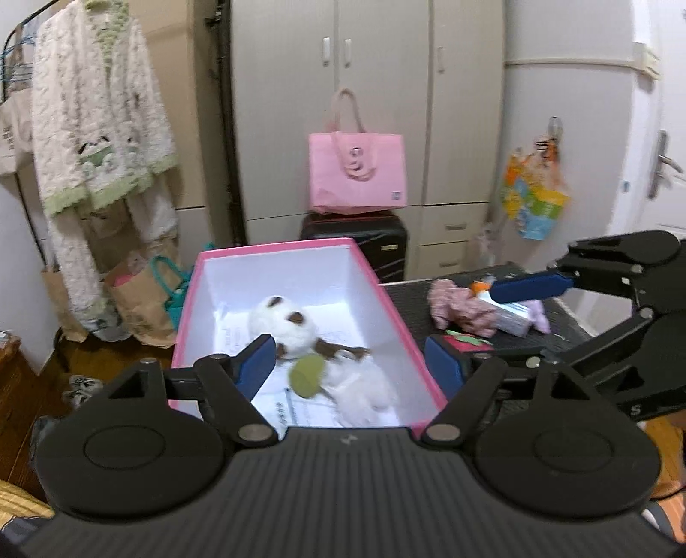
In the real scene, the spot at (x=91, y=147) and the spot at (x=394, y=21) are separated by 102 cm, point to point.
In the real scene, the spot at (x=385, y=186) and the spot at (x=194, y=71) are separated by 82 cm, point to point.
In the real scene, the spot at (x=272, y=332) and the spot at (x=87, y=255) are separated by 73 cm, point to point.
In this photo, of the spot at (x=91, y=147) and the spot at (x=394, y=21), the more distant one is the spot at (x=394, y=21).
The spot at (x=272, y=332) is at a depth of 35 cm.
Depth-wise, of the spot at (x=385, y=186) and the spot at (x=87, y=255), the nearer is the spot at (x=87, y=255).
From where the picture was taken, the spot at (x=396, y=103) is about 102 cm away.
